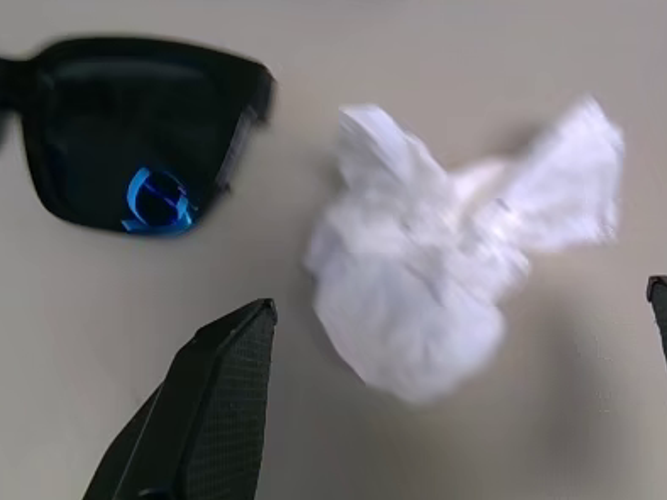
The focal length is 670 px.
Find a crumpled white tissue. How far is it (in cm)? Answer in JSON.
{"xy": [446, 246], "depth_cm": 15.9}
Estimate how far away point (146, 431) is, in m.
0.087
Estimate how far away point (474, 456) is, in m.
0.152
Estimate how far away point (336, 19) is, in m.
0.218
